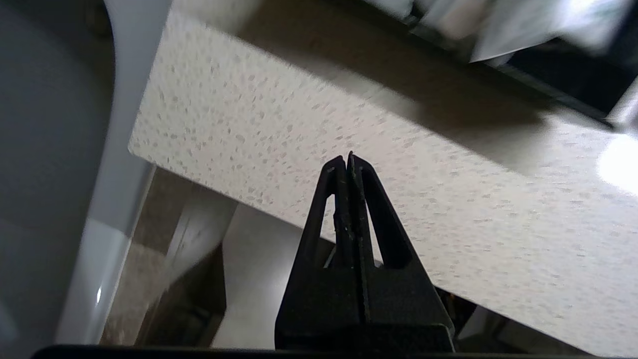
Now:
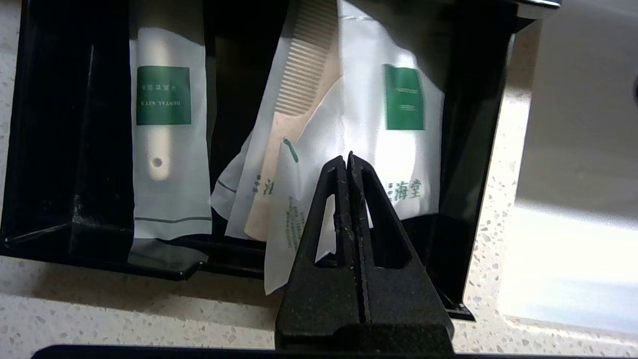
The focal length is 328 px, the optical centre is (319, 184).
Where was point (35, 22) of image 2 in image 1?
out of view
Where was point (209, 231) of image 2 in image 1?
[404, 15]
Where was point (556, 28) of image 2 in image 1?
out of view
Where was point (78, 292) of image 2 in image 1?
[271, 44]
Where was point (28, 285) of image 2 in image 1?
[234, 27]
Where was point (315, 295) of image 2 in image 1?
on the gripper
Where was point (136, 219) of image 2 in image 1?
out of view
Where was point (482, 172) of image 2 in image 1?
out of view
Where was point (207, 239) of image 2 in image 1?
[400, 23]
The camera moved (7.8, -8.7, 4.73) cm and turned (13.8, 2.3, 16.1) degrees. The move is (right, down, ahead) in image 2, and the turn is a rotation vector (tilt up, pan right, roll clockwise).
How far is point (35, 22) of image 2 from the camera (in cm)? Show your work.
Match in image 1: out of view, so can't triangulate
Depth by eye ≈ 13.5 cm
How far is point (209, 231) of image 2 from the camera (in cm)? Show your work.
Match in image 1: (404, 15)
Lens distortion: small
Corrected for the turn = (404, 15) rotated by (-13.8, -2.3, -16.1) degrees = (348, 92)
Parallax in x = 348 − 209 = 139 px
Pixels from centre = 348 − 319 = 29 px
Depth = (focal length × move right − pixels from centre × move ahead) ÷ parallax = (328 × 7.8 − 29 × 4.73) ÷ 139 = (2558.4 − 137.17) ÷ 139 = 2421.23 ÷ 139 = 17.4 cm
